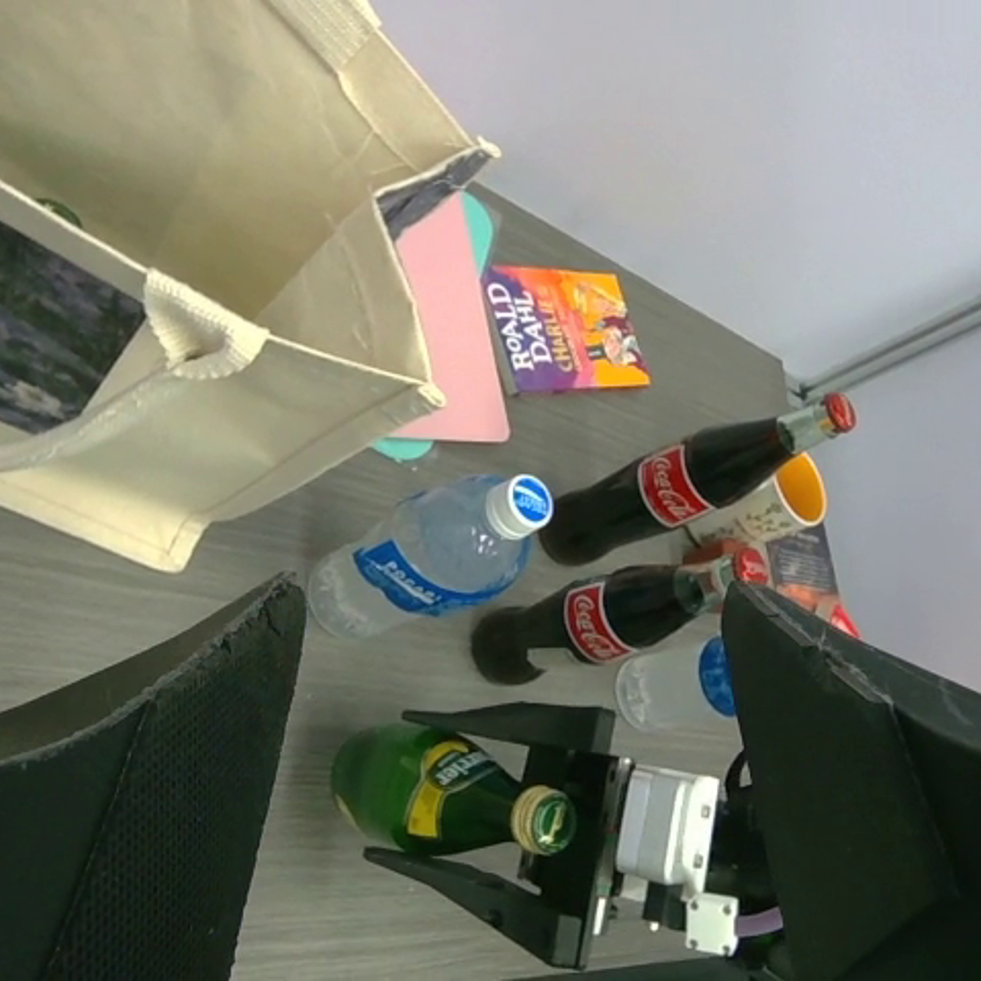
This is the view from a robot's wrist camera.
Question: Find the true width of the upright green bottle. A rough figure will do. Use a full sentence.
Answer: The width across the upright green bottle works out to 6 cm.

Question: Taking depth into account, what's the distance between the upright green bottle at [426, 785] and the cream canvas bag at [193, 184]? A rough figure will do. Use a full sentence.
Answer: Taking depth into account, the upright green bottle and the cream canvas bag are 32 cm apart.

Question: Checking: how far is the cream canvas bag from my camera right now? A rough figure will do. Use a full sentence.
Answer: From the viewpoint of this photo, the cream canvas bag is 39 cm away.

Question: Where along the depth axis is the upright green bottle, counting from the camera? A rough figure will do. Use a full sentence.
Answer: The upright green bottle appears at a camera distance of 41 cm.

